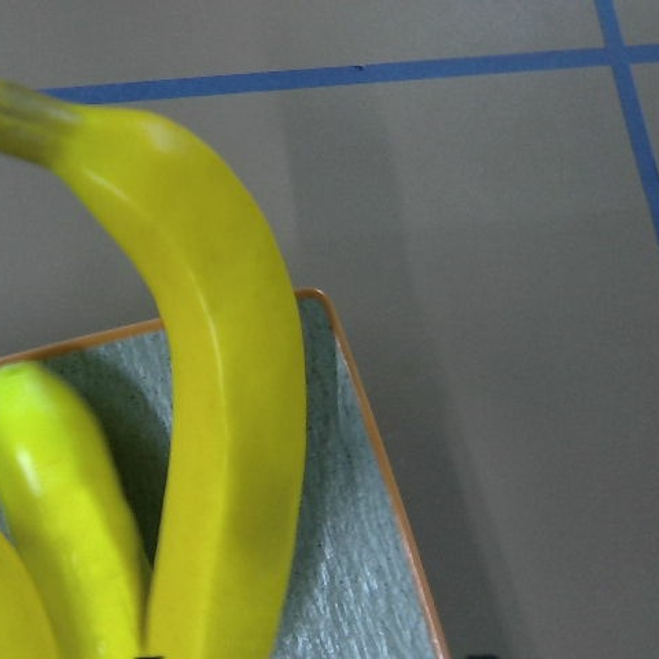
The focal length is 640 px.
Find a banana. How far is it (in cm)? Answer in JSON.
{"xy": [154, 184], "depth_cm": 17.3}
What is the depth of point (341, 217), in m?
0.298
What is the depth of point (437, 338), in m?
0.291
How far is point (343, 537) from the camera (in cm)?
22.0
